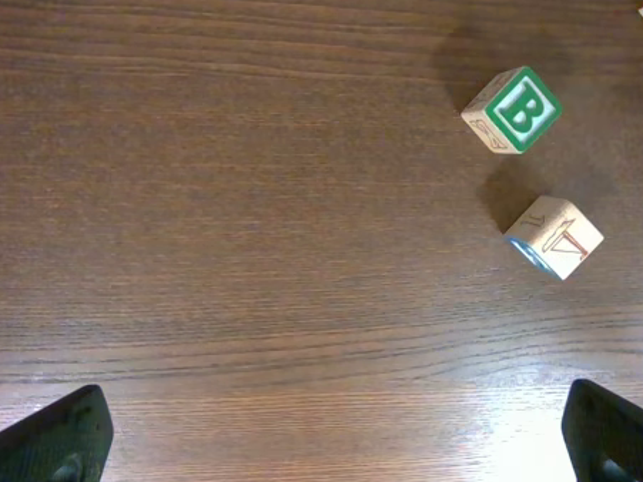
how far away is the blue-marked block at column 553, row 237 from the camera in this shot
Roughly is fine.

It's 0.23 metres away.

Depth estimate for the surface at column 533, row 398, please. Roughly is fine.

Roughly 0.28 metres from the viewpoint.

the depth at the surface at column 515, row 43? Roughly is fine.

The surface at column 515, row 43 sits about 0.24 metres away.

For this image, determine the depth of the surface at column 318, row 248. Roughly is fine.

It's 0.26 metres away.

